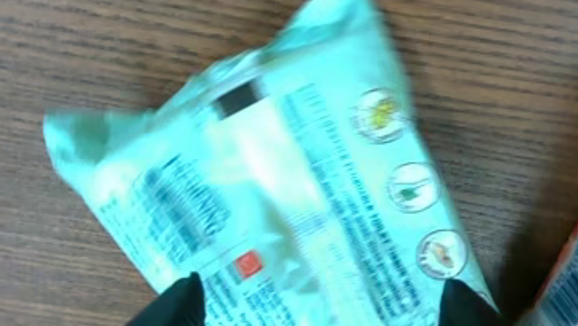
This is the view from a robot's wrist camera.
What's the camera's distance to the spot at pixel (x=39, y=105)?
About 0.141m.

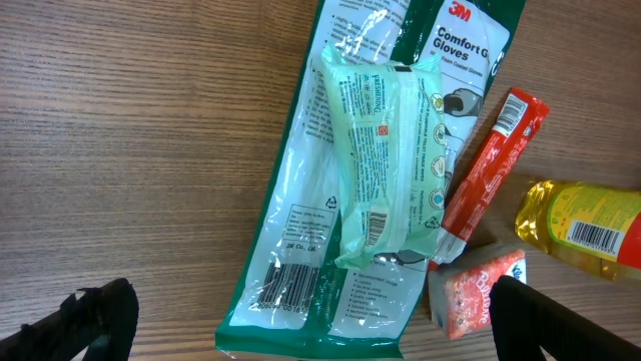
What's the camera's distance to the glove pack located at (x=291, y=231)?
About 0.200m.

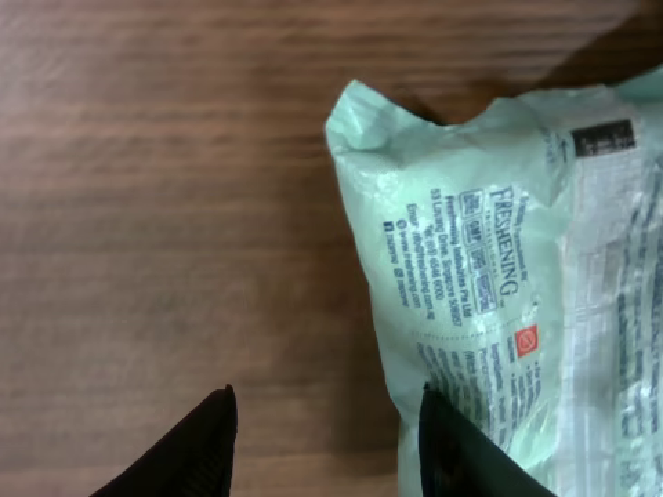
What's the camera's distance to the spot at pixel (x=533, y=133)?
About 0.080m.

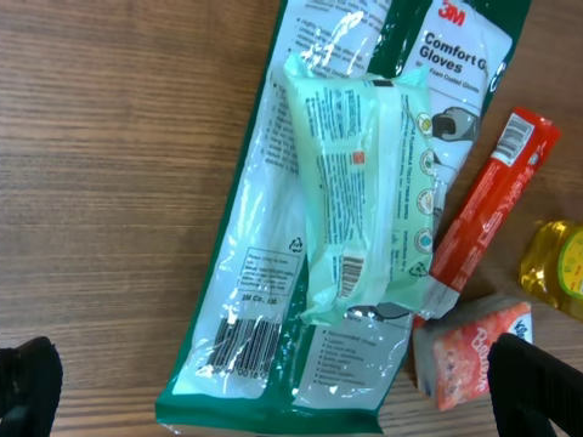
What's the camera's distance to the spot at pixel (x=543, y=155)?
About 0.247m.

